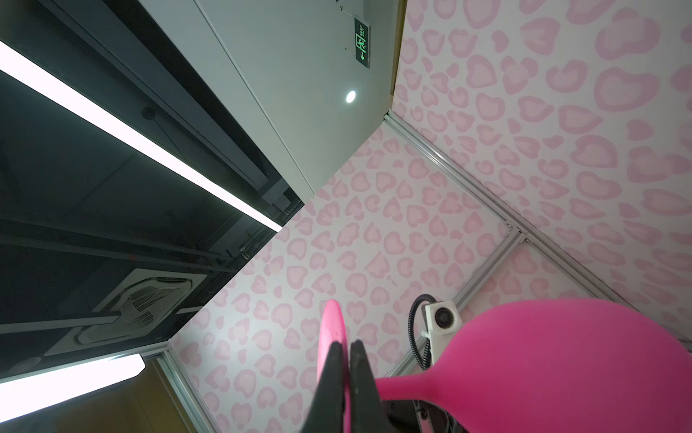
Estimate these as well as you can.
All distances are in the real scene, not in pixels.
pixel x=489, y=213 / pixel x=82, y=334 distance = 3.15 meters
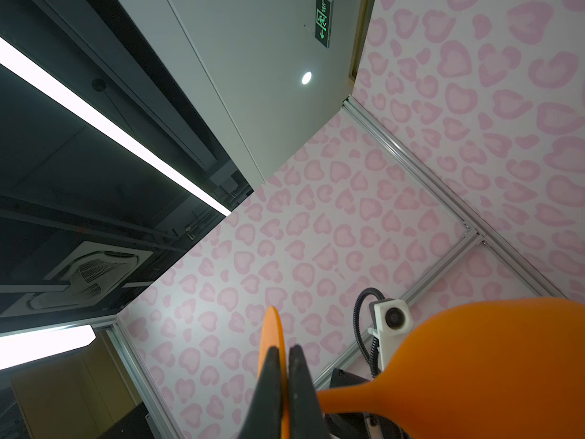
pixel x=429, y=143 / pixel x=322, y=219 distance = 0.36 meters
